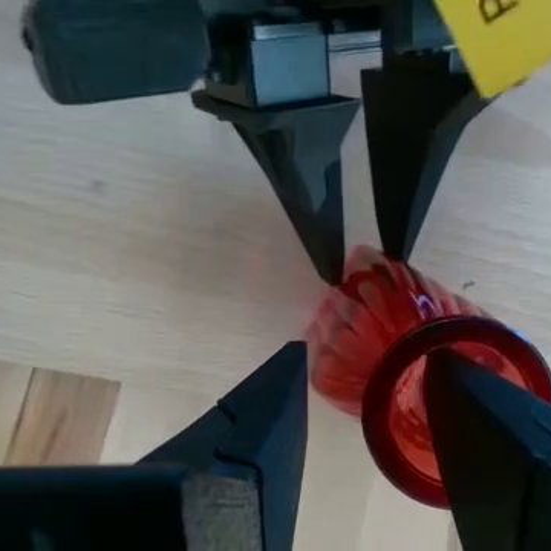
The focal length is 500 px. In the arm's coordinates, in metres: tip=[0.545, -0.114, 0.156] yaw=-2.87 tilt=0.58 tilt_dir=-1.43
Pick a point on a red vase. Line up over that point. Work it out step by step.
Red vase: at (391, 316)
Where the gripper would land: (322, 372)
Offset right in the image ≈ 0.017 m
Offset up in the image ≈ 0.017 m
Image right, in the arm's axes = (cos(yaw), sin(yaw)) = (cos(-2.87), sin(-2.87)) = (-0.963, -0.268)
Image up, in the arm's axes = (-sin(yaw), cos(yaw)) = (0.268, -0.963)
Move = offset right × image right + offset up × image up = 0.017 × (-0.963, -0.268) + 0.017 × (0.268, -0.963) = (-0.012, -0.021) m
Target = tip + move = (0.545, -0.114) + (-0.012, -0.021) = (0.533, -0.135) m
Length of the move = √((-0.012)² + (-0.021)²) = 0.024 m
Lined up before the move (within 0.02 m)? 0.024 ≥ 0.02, so no
